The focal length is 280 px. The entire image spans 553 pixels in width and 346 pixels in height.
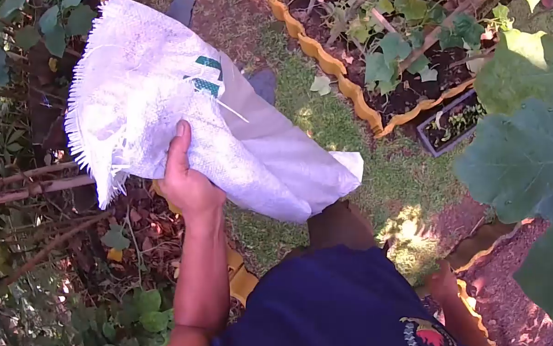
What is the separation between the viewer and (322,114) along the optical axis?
1443 millimetres

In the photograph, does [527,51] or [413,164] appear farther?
[413,164]

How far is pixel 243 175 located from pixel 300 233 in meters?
1.169

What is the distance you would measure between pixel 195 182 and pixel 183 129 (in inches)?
2.29

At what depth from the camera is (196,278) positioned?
0.347 metres

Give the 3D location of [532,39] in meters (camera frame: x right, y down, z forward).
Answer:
(0.398, -0.215, 0.269)

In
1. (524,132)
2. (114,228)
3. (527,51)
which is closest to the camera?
(524,132)

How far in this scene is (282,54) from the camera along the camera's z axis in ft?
4.790

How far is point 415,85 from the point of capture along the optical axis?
120.9 centimetres

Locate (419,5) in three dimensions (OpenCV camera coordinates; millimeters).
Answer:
(395, -486, 630)

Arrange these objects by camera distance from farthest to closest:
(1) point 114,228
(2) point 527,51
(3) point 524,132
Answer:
1. (1) point 114,228
2. (2) point 527,51
3. (3) point 524,132

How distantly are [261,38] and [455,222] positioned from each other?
1527 millimetres

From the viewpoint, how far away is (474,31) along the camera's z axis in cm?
41.1

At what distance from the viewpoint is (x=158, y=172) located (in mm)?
283

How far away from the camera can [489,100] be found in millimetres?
386

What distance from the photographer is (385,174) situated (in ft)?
4.603

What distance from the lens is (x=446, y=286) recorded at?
0.533 meters

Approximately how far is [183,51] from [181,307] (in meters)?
0.337

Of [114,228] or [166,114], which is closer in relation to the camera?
[166,114]

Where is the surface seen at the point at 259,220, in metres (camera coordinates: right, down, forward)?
(-0.093, 0.255, 1.503)

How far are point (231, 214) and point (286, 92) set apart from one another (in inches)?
28.48

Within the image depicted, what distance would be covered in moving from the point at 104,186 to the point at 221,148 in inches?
5.71
